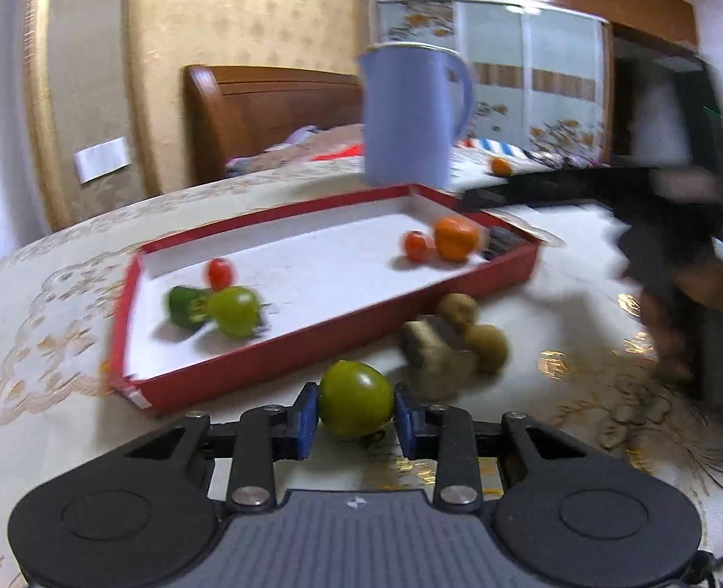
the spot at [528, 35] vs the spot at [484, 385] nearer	The spot at [484, 385].
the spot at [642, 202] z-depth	13.5 centimeters.
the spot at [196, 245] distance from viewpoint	31.0 centimeters.
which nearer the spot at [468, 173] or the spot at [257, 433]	The spot at [257, 433].
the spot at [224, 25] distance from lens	109.6 centimeters.
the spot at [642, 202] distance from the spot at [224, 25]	161.4 centimeters.
